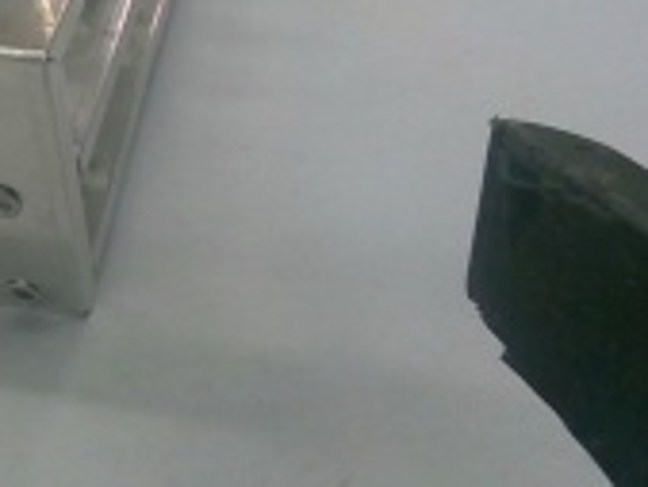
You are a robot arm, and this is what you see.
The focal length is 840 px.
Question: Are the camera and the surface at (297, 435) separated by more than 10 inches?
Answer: no

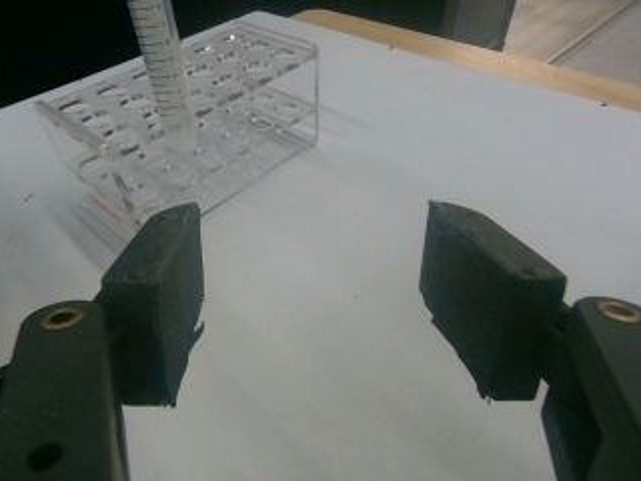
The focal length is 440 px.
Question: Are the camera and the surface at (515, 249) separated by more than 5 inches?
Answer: no

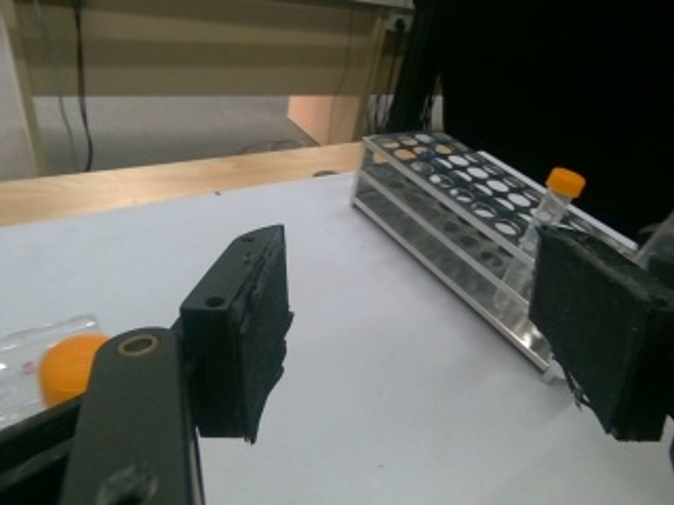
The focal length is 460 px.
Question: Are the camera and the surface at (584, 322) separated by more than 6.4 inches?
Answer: no

